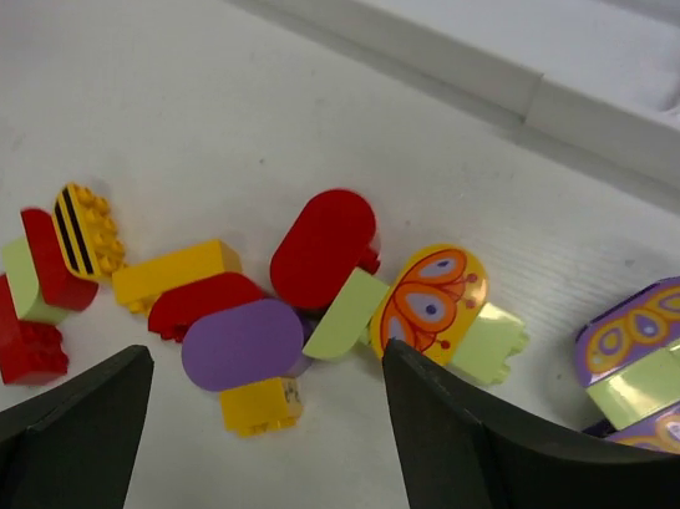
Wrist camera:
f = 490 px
Between the red block located at (19, 330) and the red rounded brick located at (321, 247), which object is the farther one from the gripper's fingertips?
a: the red rounded brick
b: the red block
b

Of the butterfly-printed brick located at (429, 298) and the orange-yellow bar, which would the gripper's fingertips have to travel farther to reach?
a: the orange-yellow bar
b: the butterfly-printed brick
a

What horizontal direction, left or right, takes the striped yellow brick located at (90, 230) to the purple rounded brick located at (242, 342) in this picture?
a: left
b: right
b

Which direction in the image, down or up, should the striped yellow brick located at (90, 230) be moved toward the purple rounded brick located at (242, 342)?
a: down
b: up
a

